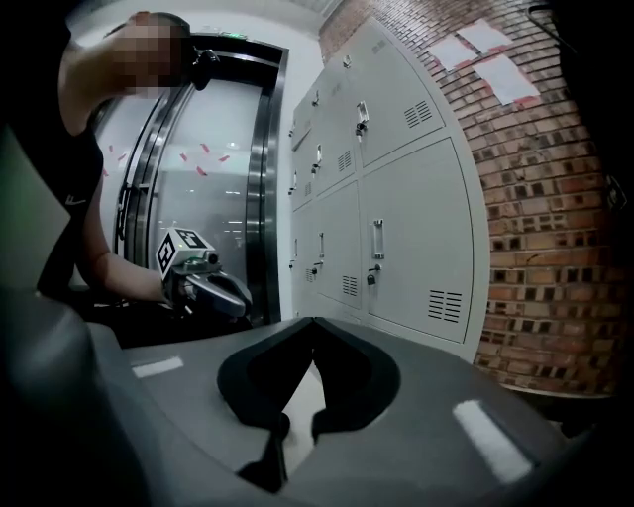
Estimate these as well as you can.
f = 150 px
Prompt: what depth is the lockers at (406, 238) at
[A] 12.9 inches
[B] 19.9 inches
Response: [A]

Prompt: Need the farther of pixel (450, 268) and pixel (221, 173) from the camera.
[A] pixel (450, 268)
[B] pixel (221, 173)
Response: [B]

Prompt: Tell me which of pixel (369, 154) and pixel (435, 174) sits nearer to the lens.
[A] pixel (435, 174)
[B] pixel (369, 154)
Response: [A]

Prompt: Estimate the camera's range to pixel (390, 133).
[A] 22.5 inches
[B] 13.1 inches
Response: [B]

Prompt: Estimate how far from the lens pixel (335, 182) is.
[A] 72.0 inches
[B] 12.0 inches
[C] 21.8 inches
[D] 39.6 inches
Response: [C]

Prompt: Camera distance of pixel (274, 273)?
[A] 200.0 inches
[B] 33.8 inches
[C] 110.5 inches
[D] 61.1 inches
Response: [B]

